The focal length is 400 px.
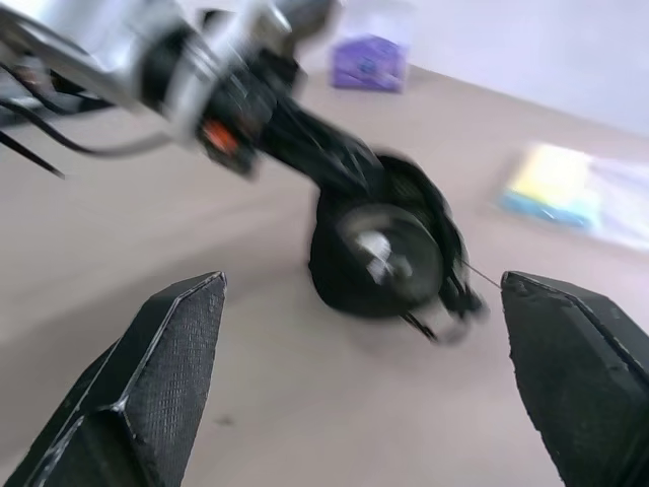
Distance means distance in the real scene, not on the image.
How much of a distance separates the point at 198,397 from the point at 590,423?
2.78 inches

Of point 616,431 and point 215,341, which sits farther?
point 215,341

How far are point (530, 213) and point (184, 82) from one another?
304 mm

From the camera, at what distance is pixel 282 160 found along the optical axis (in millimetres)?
205

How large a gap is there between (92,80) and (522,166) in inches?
15.38

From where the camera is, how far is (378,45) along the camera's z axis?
2.025ft

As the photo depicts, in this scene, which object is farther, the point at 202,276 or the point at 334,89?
the point at 334,89

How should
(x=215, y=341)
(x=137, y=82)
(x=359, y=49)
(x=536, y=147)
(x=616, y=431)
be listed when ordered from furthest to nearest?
(x=359, y=49)
(x=536, y=147)
(x=137, y=82)
(x=215, y=341)
(x=616, y=431)

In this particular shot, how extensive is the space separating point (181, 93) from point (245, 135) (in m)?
0.034

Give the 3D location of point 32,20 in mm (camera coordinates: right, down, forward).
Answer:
(-117, -91, 162)

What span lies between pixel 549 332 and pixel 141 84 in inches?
7.52

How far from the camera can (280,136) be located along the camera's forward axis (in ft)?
0.642

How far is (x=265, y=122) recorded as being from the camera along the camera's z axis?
19.4cm

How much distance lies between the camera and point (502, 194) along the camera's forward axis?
376 millimetres

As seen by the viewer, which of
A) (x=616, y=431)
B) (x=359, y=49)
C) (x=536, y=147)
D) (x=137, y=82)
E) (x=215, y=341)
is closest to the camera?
(x=616, y=431)

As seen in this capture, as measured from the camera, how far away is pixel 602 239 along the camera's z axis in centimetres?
32.0

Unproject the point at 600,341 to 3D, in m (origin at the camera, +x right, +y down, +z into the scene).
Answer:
(0.047, 0.016, 0.066)

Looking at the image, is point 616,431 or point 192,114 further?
point 192,114

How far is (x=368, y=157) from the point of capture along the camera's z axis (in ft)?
0.669

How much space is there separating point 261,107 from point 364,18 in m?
0.535

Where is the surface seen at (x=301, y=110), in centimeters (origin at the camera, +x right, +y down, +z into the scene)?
(-0.8, -6.5, 19.7)

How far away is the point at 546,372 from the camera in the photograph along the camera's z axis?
0.255ft

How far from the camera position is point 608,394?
0.062 m
